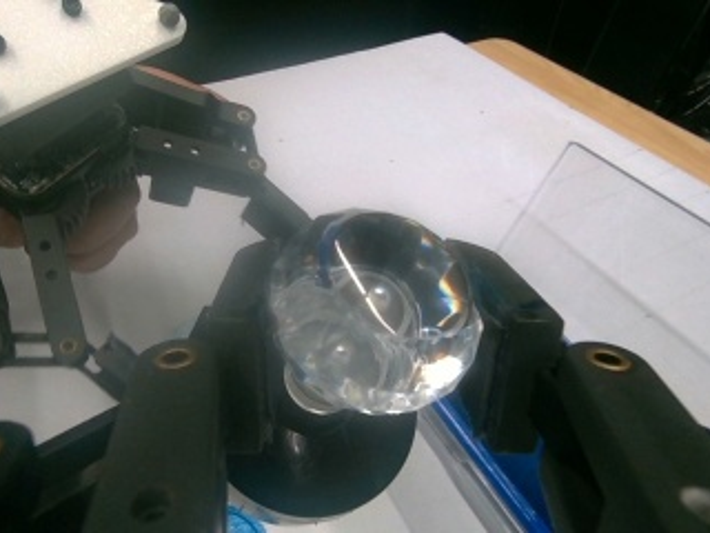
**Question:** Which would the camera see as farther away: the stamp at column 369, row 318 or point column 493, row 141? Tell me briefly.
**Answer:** Farther: point column 493, row 141

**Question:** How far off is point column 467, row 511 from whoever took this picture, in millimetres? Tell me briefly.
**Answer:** Roughly 211 millimeters.

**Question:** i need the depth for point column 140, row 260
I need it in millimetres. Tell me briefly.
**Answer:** 301 millimeters from the camera.

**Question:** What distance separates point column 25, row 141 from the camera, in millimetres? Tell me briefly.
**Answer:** About 142 millimeters.

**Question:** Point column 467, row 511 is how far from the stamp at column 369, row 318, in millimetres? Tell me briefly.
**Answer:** I get 171 millimeters.

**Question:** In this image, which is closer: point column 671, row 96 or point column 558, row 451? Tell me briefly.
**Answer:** That's point column 558, row 451.

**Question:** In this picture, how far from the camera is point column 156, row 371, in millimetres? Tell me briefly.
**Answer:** About 64 millimeters from the camera.

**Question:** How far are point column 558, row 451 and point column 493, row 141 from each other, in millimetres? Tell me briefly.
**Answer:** approx 384 millimeters

